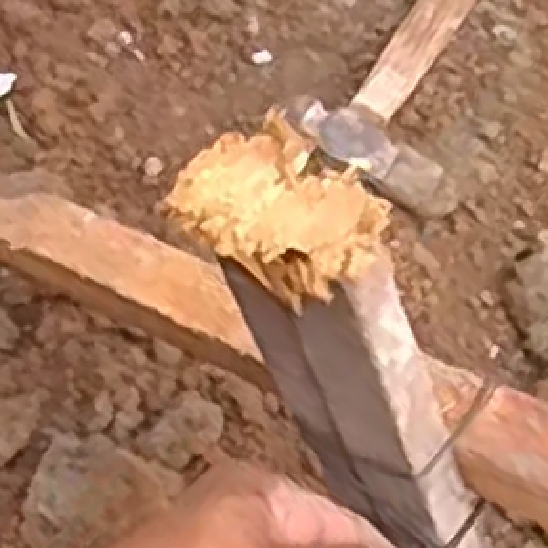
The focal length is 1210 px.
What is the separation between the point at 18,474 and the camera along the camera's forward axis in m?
0.682

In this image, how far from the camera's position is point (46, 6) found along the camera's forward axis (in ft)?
2.585

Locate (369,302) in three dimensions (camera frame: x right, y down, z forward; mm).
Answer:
(25, 8, 321)

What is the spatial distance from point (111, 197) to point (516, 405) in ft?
1.353

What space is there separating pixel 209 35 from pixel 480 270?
234 millimetres

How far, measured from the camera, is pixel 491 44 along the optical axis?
80.2 centimetres

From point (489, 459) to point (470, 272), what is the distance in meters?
0.356

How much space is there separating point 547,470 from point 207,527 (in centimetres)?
11.0

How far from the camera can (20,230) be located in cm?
59.5

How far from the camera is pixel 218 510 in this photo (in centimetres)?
35.5

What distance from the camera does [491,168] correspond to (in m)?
0.772

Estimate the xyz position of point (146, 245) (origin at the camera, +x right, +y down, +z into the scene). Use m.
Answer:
(-0.058, -0.013, 0.545)

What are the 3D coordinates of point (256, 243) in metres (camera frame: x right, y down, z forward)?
(-0.004, -0.008, 0.311)

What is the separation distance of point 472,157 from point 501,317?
4.35 inches

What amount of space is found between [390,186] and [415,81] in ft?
0.262

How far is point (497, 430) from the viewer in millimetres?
398

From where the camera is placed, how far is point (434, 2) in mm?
794

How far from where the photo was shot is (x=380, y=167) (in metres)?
0.737
